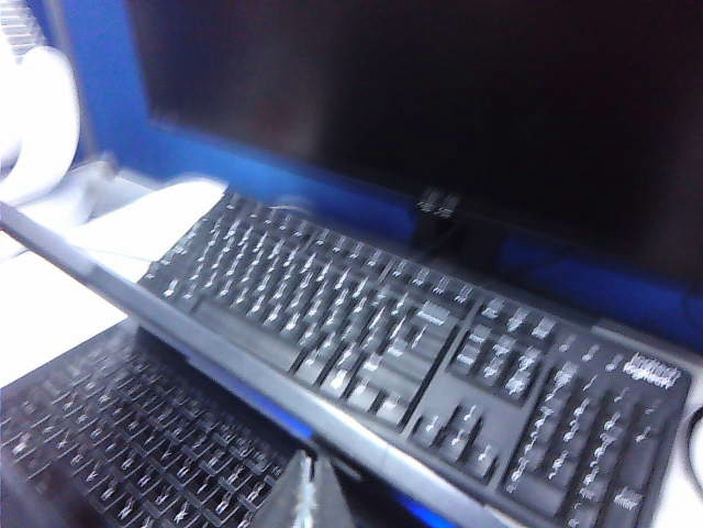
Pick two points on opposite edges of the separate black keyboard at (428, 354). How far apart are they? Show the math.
Real span: about 43.4 cm
Endpoints: (189, 230), (661, 475)
Span in pixels = sqrt((661 - 189)^2 + (475 - 230)^2) = 532 px
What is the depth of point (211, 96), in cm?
43.4
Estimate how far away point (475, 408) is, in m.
0.345
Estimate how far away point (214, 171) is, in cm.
69.1
